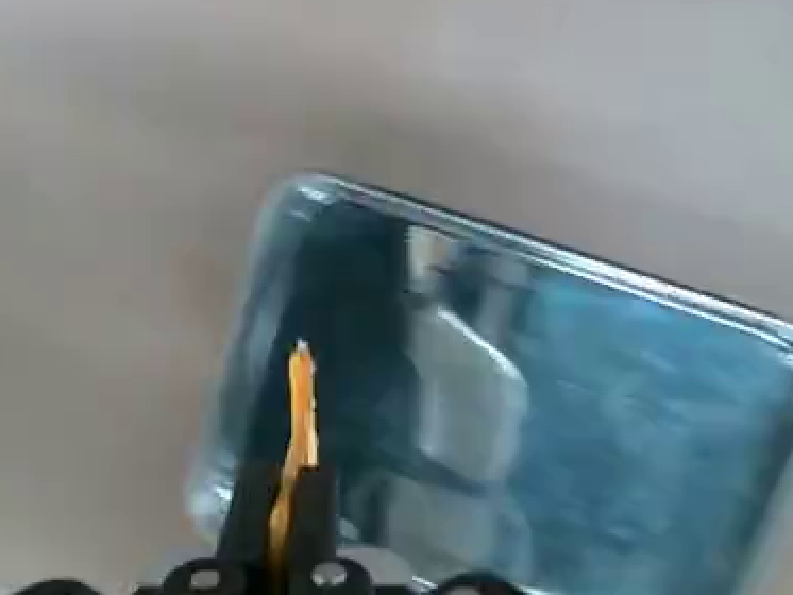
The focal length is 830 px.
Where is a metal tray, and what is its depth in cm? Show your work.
Pixel: (555, 419)
Endpoints: (233, 343), (784, 510)
Apparent size = √((784 − 233)² + (510 − 343)²) = 576 px
Physical size ≈ 27.5 cm
Depth = focal length × physical size / apparent size = 830 × 27.5 / 576 = 39.6 cm
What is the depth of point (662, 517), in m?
0.39
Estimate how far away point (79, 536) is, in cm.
46.5
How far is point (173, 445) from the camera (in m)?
0.45
